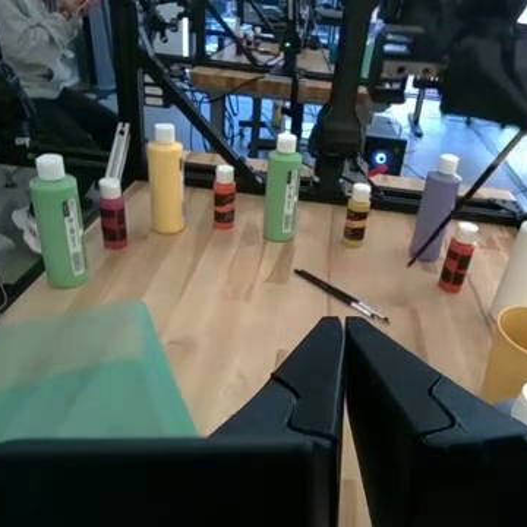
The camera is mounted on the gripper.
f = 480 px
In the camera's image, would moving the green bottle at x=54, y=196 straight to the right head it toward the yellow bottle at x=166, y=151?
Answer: yes
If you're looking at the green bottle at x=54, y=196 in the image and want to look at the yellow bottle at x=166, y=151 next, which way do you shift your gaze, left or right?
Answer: right
